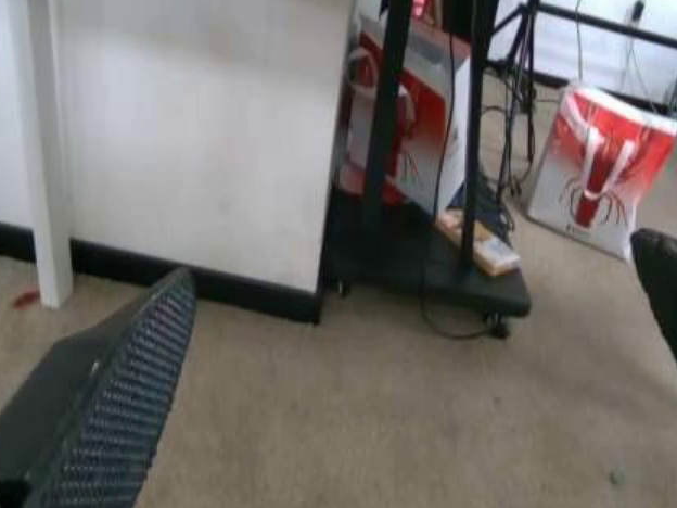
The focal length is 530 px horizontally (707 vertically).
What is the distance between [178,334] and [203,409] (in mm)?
711

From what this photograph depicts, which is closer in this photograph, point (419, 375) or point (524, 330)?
point (419, 375)

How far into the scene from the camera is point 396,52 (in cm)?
90.2

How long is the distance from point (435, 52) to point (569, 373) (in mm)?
525

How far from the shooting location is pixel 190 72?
0.817 meters

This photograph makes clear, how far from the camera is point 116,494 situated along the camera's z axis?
90mm

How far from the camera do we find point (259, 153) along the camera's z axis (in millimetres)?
861

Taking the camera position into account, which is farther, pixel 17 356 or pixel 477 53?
pixel 477 53

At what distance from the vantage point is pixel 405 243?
108.0cm

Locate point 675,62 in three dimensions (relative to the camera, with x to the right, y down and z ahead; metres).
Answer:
(1.815, -0.770, 2.711)

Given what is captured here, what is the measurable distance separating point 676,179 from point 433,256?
4.994 ft

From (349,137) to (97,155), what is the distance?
49.1 cm

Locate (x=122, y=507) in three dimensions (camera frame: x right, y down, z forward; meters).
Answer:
(-0.036, 0.032, 0.092)

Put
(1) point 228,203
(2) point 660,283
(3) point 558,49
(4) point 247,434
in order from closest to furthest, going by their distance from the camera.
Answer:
(2) point 660,283 → (4) point 247,434 → (1) point 228,203 → (3) point 558,49

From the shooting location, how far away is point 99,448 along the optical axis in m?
0.083

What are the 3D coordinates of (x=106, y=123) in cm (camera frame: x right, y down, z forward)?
(-36.6, -15.5, 85.5)

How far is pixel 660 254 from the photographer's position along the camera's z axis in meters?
0.103

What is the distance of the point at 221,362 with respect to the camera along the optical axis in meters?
0.863

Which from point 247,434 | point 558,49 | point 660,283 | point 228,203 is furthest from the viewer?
point 558,49

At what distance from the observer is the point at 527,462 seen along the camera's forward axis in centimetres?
81.9

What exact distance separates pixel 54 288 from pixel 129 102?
25.7 cm

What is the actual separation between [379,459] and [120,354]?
2.372 ft

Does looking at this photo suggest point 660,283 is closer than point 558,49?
Yes
